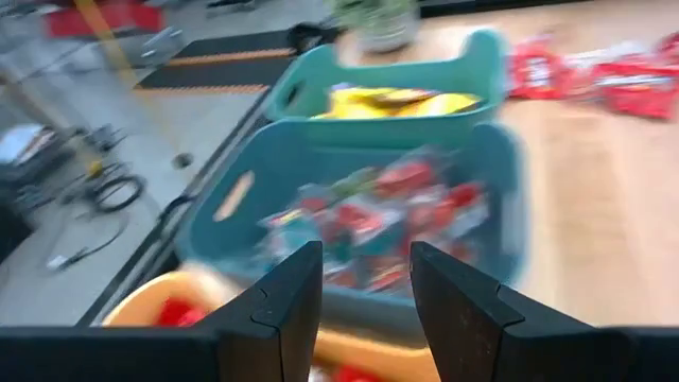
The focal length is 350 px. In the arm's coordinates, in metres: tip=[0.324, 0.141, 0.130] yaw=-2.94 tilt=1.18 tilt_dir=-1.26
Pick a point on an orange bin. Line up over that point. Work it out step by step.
Orange bin: pixel (399, 364)
Where the gripper would land: (406, 358)
Offset right in the picture ≈ -0.004 m
Offset up in the picture ≈ 0.002 m
Picture right, in the arm's axes = (cos(yaw), sin(yaw)) = (cos(-2.94), sin(-2.94)) = (-0.980, -0.200)
Picture up, in the arm's axes = (-sin(yaw), cos(yaw)) = (0.200, -0.980)
Move = offset right * picture right + offset up * picture up = -0.004 * (-0.980, -0.200) + 0.002 * (0.200, -0.980) = (0.004, -0.001) m
Goal = tip + move = (0.324, 0.141) + (0.004, -0.001) = (0.328, 0.140) m
Length of the move = sqrt(0.004^2 + (-0.001)^2) = 0.004 m
Already lined up (within 0.02 m)? 0.004 < 0.02, so yes
